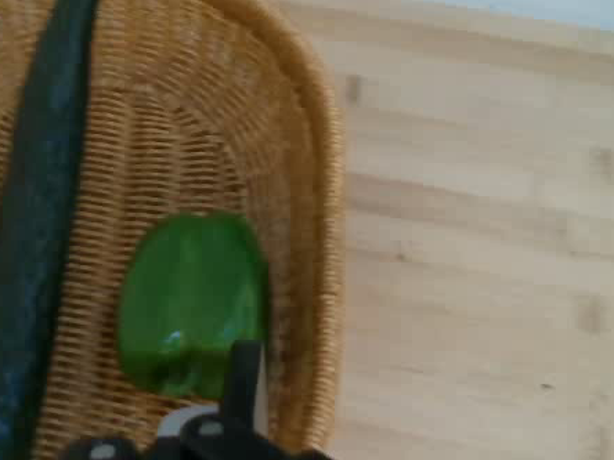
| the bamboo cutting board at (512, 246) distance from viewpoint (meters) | 0.481 |
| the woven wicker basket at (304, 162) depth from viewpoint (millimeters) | 437 |
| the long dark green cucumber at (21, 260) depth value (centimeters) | 37.4 |
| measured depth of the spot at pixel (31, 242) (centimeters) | 37.9 |
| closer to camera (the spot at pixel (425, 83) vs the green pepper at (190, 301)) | green pepper at (190, 301) |
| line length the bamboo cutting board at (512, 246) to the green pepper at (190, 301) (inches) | 8.2 |
